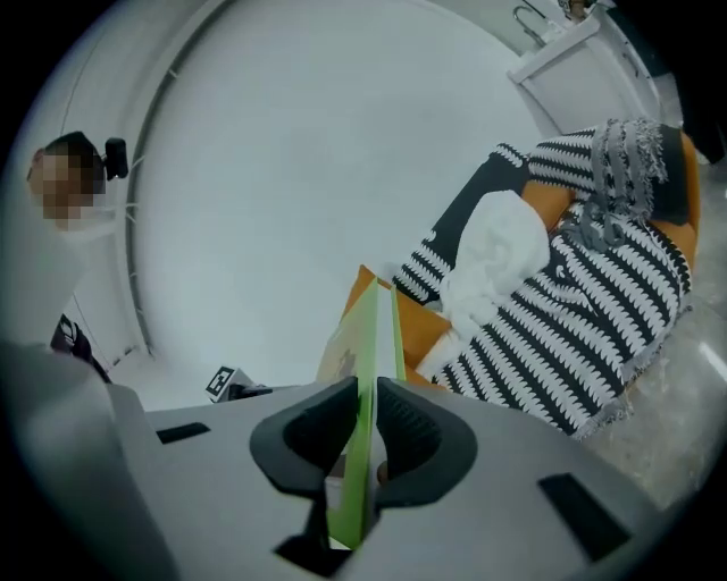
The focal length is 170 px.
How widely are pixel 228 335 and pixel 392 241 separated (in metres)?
1.274

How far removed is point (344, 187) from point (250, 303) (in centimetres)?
81.8

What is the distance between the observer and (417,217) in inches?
26.60

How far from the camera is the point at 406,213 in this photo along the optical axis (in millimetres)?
673

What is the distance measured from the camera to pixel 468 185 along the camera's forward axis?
57.1 centimetres

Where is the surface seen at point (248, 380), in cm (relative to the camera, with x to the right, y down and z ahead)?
(-20.3, 14.9, 23.8)

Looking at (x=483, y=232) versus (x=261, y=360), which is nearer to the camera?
(x=483, y=232)

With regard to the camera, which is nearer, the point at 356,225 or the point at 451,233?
the point at 451,233

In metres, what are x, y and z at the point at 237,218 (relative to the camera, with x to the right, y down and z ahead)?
(-0.655, -0.377, 0.702)

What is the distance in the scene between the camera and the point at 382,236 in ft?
2.356

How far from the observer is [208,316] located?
97.8 centimetres

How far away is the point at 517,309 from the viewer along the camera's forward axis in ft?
1.382

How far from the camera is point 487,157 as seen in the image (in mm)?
532

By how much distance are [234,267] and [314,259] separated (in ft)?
1.621

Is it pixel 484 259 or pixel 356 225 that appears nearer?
pixel 484 259

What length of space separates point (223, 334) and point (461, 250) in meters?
1.561

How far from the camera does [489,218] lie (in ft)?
1.622

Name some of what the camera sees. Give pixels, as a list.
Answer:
- thin green cover (366, 387)
